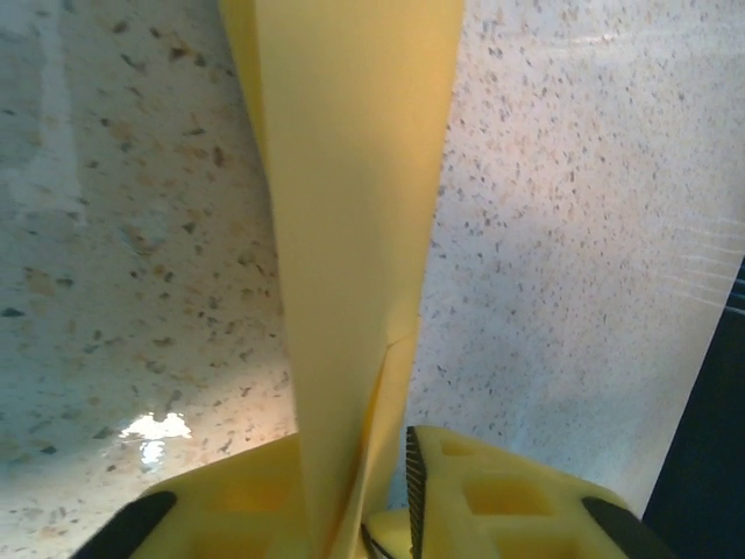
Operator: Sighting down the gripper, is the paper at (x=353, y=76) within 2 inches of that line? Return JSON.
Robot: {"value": false}
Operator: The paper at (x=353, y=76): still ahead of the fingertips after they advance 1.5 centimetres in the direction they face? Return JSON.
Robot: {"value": true}
